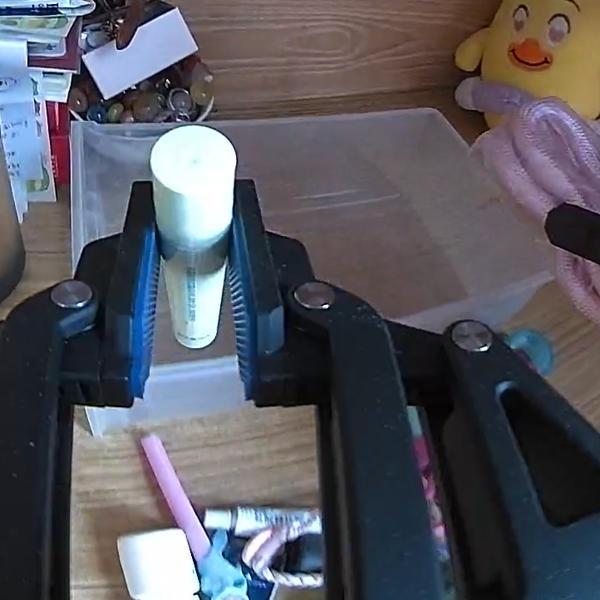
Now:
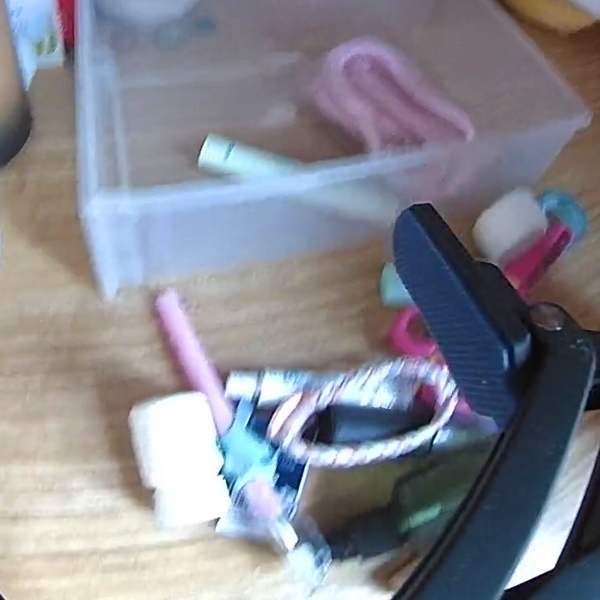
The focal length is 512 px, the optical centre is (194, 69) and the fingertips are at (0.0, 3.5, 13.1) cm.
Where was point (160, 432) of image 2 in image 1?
[144, 558]
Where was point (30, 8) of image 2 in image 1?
[24, 151]
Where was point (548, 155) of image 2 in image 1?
[517, 307]
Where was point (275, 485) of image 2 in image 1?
out of view
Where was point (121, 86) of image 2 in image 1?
[111, 231]
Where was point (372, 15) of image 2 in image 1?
[355, 167]
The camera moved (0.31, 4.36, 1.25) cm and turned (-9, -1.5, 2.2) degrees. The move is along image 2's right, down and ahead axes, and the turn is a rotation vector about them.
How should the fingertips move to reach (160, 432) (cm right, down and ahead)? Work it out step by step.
Same point in image 1: (144, 558)
Lens distortion: too large to triangulate
Depth ≈ 14.7 cm
Right of the camera ≈ -1.2 cm
Down from the camera ≈ 12.8 cm
Offset = (right, down, depth) - fingertips = (-1.2, 12.8, 14.7) - (0.0, 3.5, 13.1) = (-1.2, 9.3, 1.6) cm
Between the fingers? no
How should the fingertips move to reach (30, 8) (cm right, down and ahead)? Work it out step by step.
Same point in image 1: (24, 151)
Lens distortion: too large to triangulate
Depth ≈ 30.5 cm
Right of the camera ≈ -10.2 cm
Down from the camera ≈ -3.8 cm
Offset = (right, down, depth) - fingertips = (-10.2, -3.8, 30.5) - (0.0, 3.5, 13.1) = (-10.2, -7.3, 17.4) cm
Between the fingers? no
